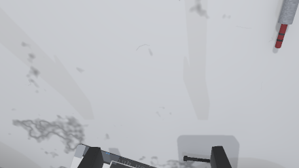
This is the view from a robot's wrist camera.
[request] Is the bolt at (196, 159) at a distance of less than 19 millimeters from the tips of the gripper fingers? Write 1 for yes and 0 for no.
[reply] 0
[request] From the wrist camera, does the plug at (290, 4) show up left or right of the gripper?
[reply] right
